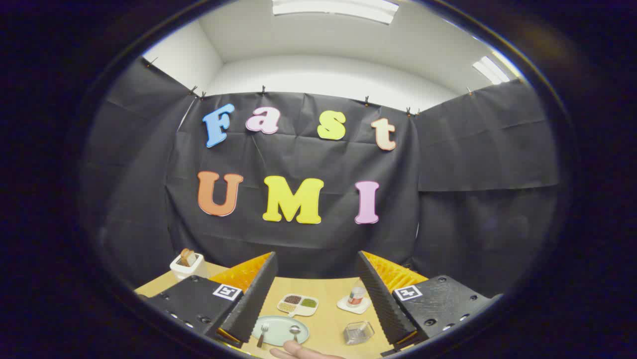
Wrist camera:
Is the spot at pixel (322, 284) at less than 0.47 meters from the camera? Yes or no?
No
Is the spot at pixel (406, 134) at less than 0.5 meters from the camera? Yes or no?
No
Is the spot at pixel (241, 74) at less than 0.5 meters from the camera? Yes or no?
No
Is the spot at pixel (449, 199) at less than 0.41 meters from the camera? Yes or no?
No
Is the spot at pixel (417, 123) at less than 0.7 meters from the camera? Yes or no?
No
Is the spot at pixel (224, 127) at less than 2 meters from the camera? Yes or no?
Yes
